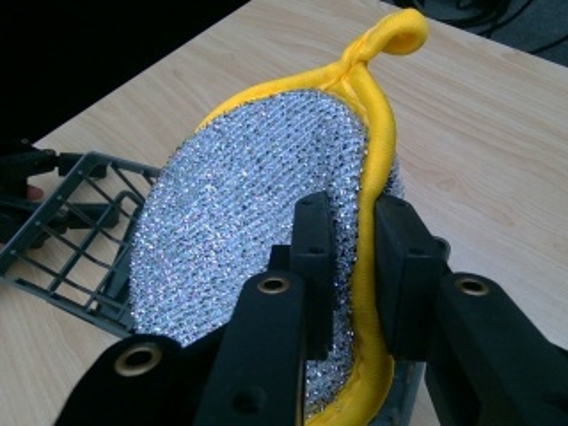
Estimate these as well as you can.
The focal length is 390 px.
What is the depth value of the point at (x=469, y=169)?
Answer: ~303 mm.
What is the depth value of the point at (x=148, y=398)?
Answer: ~53 mm.
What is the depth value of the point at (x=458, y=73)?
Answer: ~363 mm.
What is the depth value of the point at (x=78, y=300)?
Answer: ~323 mm.
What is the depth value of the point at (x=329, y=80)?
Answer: ~140 mm.
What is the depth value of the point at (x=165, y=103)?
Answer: ~437 mm.
